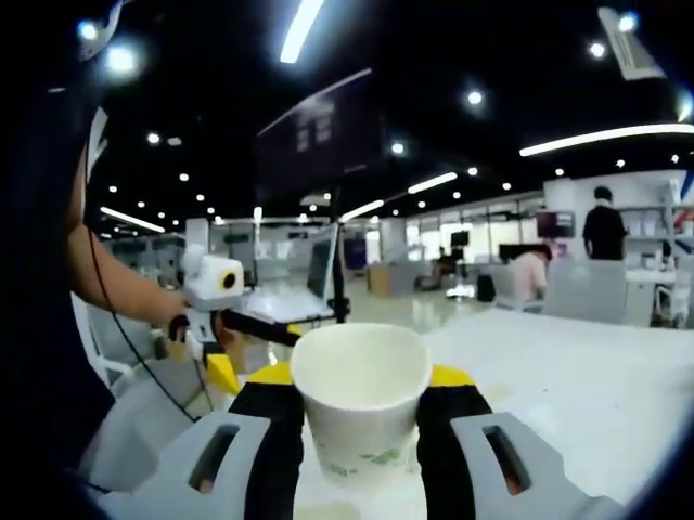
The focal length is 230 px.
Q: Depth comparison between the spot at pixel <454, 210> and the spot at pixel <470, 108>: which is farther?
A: the spot at pixel <454, 210>
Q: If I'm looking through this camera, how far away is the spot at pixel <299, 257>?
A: approx. 6.47 metres
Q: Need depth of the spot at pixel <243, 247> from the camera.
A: approx. 6.08 metres
